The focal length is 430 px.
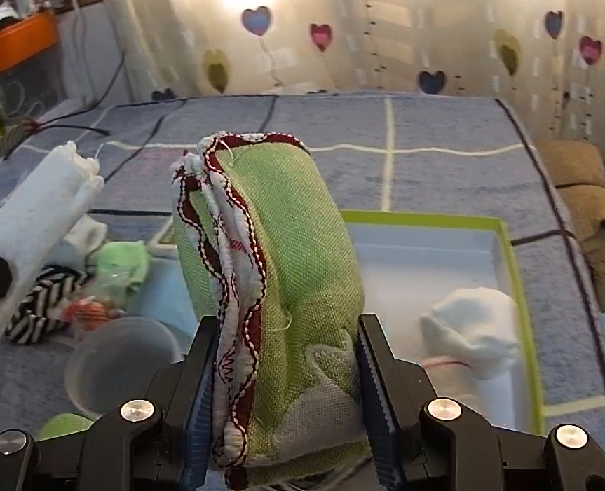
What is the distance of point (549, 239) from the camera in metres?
0.322

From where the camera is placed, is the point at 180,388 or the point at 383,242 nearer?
the point at 180,388

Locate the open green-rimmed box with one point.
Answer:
(526,300)

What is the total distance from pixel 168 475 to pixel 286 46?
2.138ft

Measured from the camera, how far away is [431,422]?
0.251 feet

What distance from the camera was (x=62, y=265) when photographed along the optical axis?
33.6cm

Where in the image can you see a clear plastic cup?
[123,363]

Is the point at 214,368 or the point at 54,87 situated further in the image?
the point at 54,87

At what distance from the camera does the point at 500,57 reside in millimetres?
600

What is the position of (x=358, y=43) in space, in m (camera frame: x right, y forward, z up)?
(0.096, 0.655, 0.332)

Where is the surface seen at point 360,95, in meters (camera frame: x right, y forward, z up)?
(0.087, 0.602, 0.219)

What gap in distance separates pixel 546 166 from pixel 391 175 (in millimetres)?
286

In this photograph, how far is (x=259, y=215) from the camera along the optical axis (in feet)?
0.404

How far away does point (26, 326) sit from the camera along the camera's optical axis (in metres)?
0.302

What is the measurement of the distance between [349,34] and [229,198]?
2.069ft

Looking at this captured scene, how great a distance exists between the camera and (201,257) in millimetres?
120

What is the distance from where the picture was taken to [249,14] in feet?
1.876

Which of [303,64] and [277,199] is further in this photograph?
[303,64]

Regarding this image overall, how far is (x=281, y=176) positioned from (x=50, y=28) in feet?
2.875
